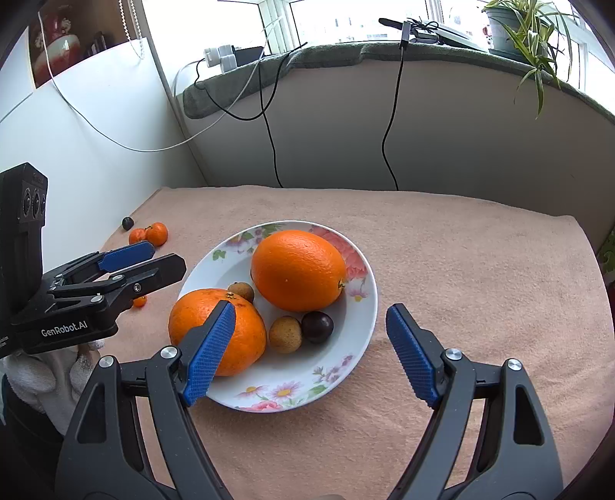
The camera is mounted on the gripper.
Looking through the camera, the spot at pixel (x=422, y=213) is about 25.2 cm away.
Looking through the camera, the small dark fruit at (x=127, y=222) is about 38.4 cm away.
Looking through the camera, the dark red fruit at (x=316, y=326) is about 16.5 cm away.
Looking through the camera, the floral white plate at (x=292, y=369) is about 15.4 cm away.
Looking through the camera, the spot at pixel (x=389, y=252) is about 22.6 cm away.
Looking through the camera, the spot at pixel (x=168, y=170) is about 49.8 cm away.
